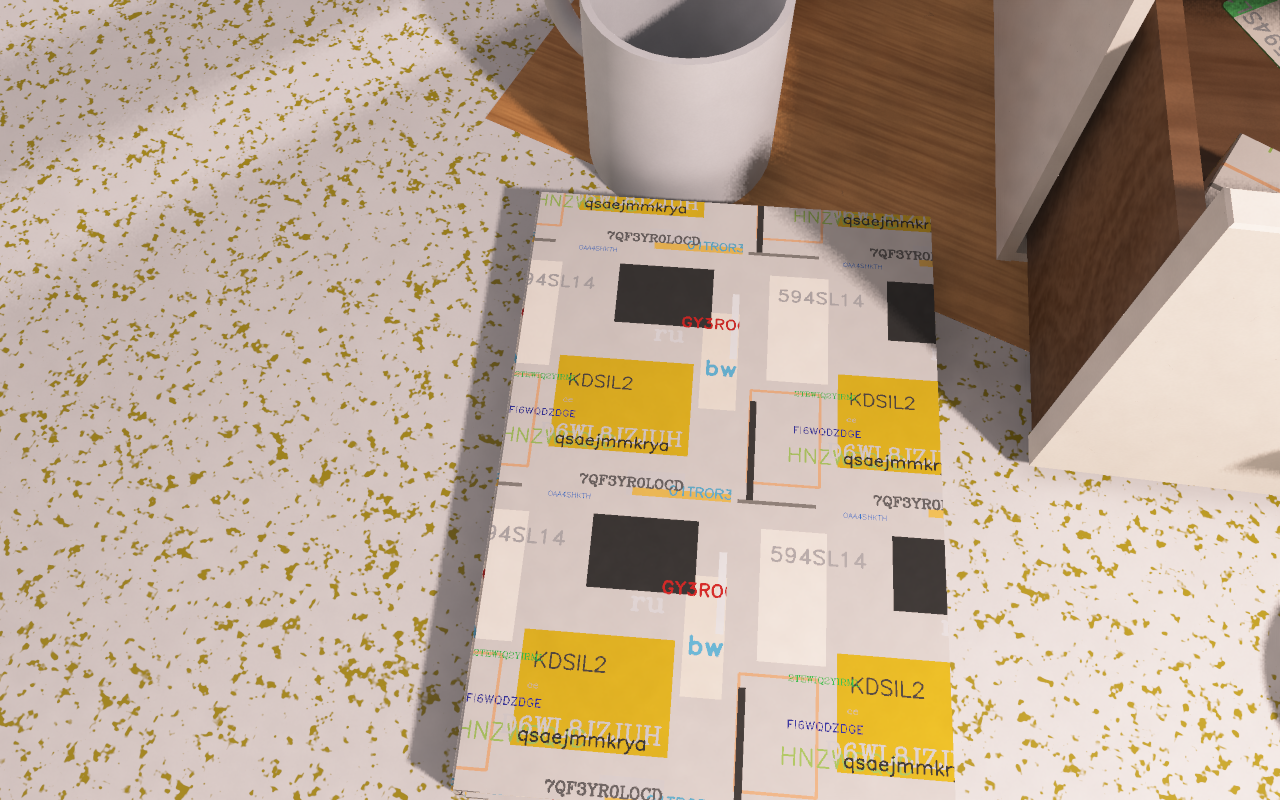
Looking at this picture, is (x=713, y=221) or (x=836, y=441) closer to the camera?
(x=836, y=441)

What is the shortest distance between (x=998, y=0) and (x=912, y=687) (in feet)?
1.05

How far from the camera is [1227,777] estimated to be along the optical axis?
352 millimetres

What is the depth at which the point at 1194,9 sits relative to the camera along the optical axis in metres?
0.49

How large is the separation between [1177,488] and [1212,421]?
60 millimetres

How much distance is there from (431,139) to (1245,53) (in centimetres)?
35.8

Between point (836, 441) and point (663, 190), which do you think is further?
point (663, 190)

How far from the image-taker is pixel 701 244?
1.369ft

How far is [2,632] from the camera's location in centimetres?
37.4

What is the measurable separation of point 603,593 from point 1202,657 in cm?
20.6

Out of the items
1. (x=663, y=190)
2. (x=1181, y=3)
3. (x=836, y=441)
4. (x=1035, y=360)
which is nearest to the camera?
(x=1181, y=3)

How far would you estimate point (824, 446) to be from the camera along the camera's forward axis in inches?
14.97

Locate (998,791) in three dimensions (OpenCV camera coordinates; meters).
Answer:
(0.116, 0.127, 0.350)

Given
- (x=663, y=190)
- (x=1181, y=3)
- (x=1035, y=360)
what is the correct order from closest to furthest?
(x=1181, y=3)
(x=1035, y=360)
(x=663, y=190)

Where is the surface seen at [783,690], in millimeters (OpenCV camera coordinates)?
(46, 92, 344)

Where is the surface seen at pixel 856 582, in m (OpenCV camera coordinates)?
(0.072, 0.060, 0.359)

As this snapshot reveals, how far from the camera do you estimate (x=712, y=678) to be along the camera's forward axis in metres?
0.34

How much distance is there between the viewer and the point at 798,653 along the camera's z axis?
349 mm

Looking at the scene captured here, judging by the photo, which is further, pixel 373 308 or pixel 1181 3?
pixel 373 308

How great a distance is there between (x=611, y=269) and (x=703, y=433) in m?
0.08

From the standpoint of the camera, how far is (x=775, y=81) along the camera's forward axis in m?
0.40

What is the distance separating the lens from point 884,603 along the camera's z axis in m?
0.36

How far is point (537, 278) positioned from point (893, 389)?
0.455 feet
